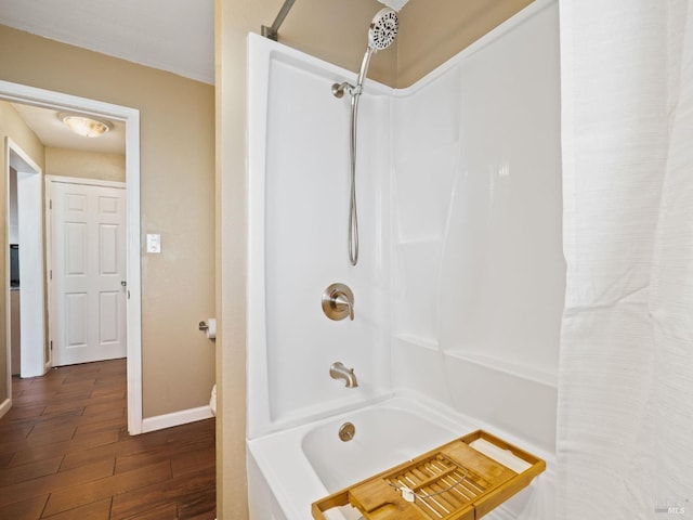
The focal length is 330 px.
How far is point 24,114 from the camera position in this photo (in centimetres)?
285

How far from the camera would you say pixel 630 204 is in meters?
0.42

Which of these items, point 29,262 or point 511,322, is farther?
point 29,262

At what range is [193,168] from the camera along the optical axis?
2.39 m

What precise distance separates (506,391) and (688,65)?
1.01m

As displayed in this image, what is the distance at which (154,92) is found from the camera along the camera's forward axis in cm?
223

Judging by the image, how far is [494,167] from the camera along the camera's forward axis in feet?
3.74

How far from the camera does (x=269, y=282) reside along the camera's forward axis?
1.24 m

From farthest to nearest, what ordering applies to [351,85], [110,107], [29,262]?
[29,262]
[110,107]
[351,85]

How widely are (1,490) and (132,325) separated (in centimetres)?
95

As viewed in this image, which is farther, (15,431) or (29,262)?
(29,262)

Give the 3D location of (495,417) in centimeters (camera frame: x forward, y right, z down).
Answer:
(113, 52, 55)

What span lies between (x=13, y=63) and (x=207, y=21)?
3.61ft

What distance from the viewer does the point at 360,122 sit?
148 cm

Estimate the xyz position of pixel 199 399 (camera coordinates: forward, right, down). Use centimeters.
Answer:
(243, -110, 104)

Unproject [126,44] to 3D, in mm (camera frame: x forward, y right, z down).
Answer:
(1988, -1347, -1314)

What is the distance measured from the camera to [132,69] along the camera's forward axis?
2.15m

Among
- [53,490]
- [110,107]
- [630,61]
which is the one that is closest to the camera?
[630,61]

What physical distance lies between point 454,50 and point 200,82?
1907mm

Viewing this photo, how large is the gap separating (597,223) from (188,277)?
96.4 inches

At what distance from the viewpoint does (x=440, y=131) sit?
1.35 m

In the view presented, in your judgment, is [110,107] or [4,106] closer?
[110,107]

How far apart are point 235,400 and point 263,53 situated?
49.6 inches
